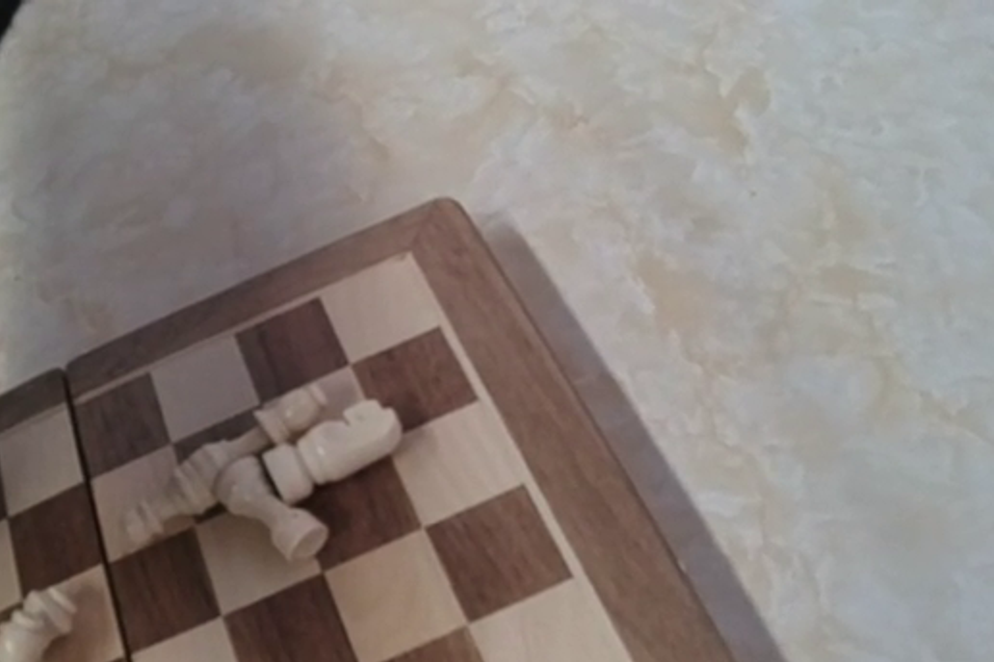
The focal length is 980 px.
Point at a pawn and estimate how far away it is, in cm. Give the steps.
Pixel: (297, 534)
Endpoints: (226, 468), (314, 554)
Size in pixels = √((314 - 226)² + (554 - 468)²) = 123 px
Actual size ≈ 3.4 cm
Distance from the camera = focal length · actual size / size in pixels = 980 · 3.4 / 123 = 27.1 cm
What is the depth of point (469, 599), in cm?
25.1
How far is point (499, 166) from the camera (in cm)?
36.0
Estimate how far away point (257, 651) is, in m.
0.257
